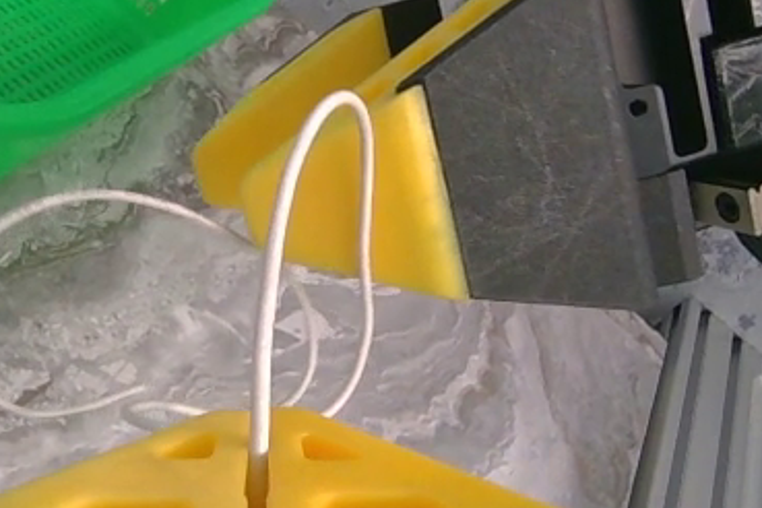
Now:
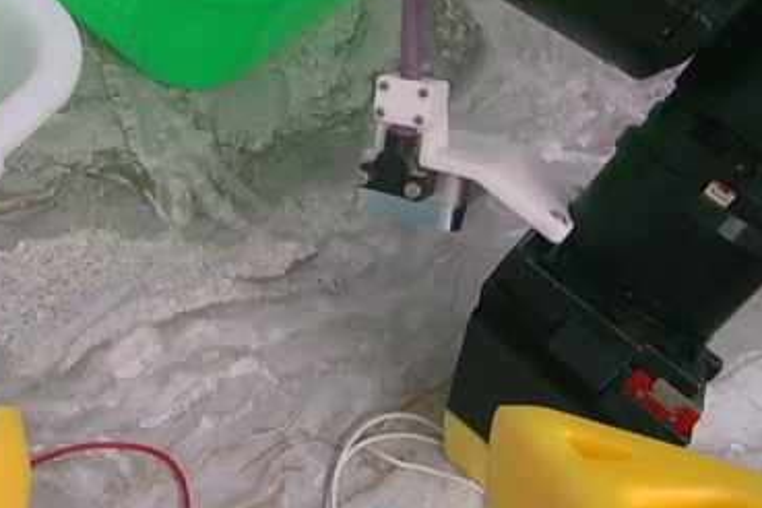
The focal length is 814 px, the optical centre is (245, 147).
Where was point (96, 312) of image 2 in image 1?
out of view
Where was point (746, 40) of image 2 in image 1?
moved
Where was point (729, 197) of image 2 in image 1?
moved
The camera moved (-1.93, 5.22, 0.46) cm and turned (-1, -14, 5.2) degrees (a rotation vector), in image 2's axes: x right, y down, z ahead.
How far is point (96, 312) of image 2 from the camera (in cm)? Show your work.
Same point in image 1: out of view, so can't triangulate
Estimated depth ≈ 31.2 cm
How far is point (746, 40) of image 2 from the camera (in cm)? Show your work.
Same point in image 1: it moved, so can't triangulate
Estimated depth ≈ 21.3 cm
